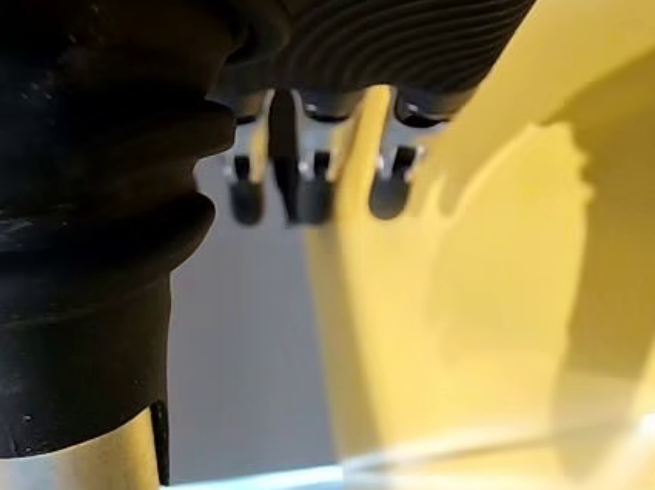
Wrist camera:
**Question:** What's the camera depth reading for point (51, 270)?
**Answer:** 5.0 centimetres

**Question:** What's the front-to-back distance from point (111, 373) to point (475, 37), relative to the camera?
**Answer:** 2.6 centimetres

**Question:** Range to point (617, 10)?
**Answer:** 17.0 centimetres

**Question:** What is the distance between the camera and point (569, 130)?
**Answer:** 17.9 centimetres

